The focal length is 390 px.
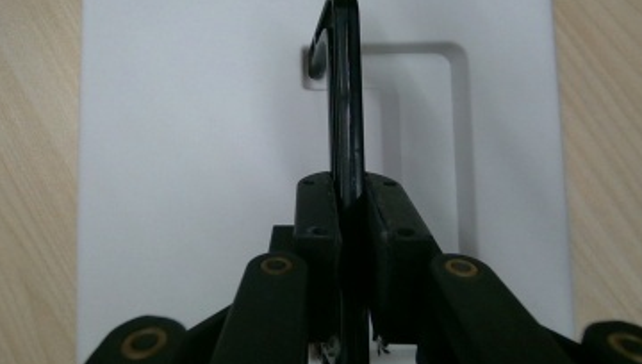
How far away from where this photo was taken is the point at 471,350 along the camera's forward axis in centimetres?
5.2

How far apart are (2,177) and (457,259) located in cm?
18.2

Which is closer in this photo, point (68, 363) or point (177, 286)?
point (177, 286)

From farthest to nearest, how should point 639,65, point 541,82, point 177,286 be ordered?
point 639,65 → point 541,82 → point 177,286

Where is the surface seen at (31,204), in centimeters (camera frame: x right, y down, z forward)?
(-12.2, 0.9, 15.8)

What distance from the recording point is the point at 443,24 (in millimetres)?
140

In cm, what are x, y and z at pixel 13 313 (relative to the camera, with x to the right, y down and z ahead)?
(-12.8, 5.4, 15.6)

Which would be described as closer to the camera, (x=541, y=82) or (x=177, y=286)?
(x=177, y=286)

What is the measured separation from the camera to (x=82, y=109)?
0.439 ft

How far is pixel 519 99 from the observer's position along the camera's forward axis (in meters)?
0.141

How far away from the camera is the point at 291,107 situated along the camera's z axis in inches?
5.30

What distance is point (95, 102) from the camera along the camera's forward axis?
5.28 inches

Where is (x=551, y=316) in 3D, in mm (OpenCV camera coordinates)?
(83, 48, 142)

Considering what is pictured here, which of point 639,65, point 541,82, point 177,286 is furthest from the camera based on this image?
point 639,65

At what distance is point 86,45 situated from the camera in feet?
0.442

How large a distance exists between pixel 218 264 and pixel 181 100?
59 mm

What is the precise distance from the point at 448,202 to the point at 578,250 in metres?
0.068

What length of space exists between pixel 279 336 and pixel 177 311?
0.081 meters

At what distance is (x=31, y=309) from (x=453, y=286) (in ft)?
0.566

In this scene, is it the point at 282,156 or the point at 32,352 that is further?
the point at 32,352

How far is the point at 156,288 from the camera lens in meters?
0.122

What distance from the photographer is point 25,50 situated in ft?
0.527

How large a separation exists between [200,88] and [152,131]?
23 millimetres
